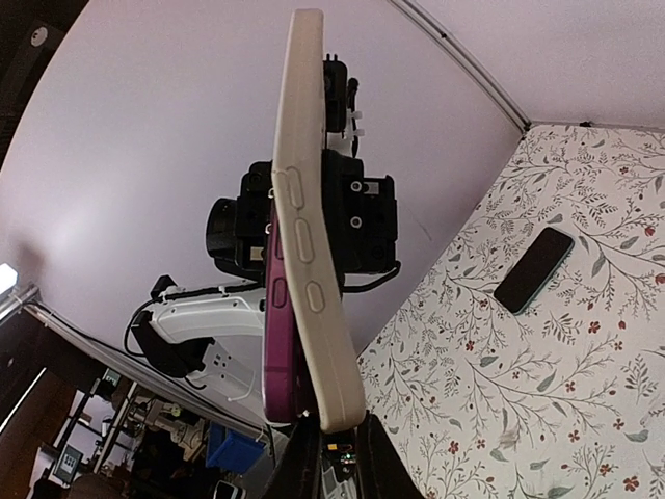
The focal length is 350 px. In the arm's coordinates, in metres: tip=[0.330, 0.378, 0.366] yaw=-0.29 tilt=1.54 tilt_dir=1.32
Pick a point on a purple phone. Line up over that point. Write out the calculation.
Purple phone: at (287, 385)
Where the gripper would land: below the image
Gap right in the image ≈ 0.009 m
Gap up in the image ≈ -0.001 m
Image right, in the arm's axes = (cos(yaw), sin(yaw)) = (cos(-0.29), sin(-0.29)) = (0.958, -0.286)
Image up, in the arm's axes = (-sin(yaw), cos(yaw)) = (0.286, 0.958)
Move = gap right × image right + gap up × image up = 0.009 × (0.958, -0.286) + (-0.001) × (0.286, 0.958) = (0.008, -0.004) m
Goal = tip + move = (0.330, 0.378) + (0.008, -0.004) = (0.338, 0.374) m
Length of the move = √(0.008² + (-0.004)²) = 0.009 m
Lined up already (within 0.02 m)? 0.009 < 0.02, so yes
